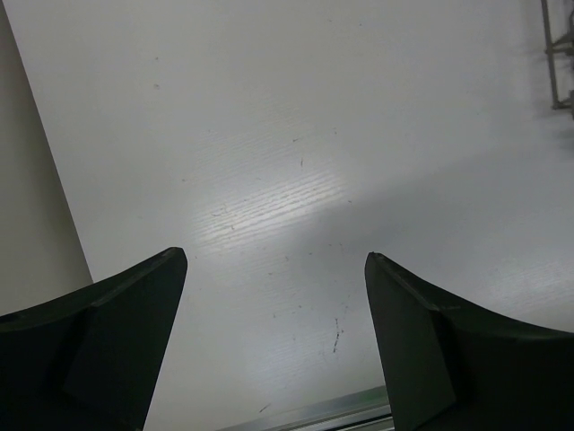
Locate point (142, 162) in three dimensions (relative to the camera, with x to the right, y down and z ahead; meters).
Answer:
(-0.173, -0.067, 0.419)

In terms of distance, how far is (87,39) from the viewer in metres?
0.421

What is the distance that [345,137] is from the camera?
0.394 metres

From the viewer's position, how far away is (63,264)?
1.386ft

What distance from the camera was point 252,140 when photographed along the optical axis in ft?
1.328

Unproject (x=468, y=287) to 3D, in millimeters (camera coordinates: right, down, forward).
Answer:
(200, 76, 385)

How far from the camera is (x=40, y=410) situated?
0.070 meters

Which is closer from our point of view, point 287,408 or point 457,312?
point 457,312

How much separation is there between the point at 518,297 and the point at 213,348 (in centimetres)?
34.8

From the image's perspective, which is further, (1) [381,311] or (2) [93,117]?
(2) [93,117]

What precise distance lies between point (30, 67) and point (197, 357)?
1.344ft

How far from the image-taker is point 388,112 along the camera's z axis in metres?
0.389

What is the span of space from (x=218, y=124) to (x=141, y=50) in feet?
0.426

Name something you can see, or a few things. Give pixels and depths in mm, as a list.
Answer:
- white tabletop (269, 135): 403 mm

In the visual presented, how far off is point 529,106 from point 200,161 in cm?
36.7

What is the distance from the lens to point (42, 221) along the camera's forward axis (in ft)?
1.360

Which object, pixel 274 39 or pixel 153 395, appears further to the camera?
pixel 153 395

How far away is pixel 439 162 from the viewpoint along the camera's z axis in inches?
15.15
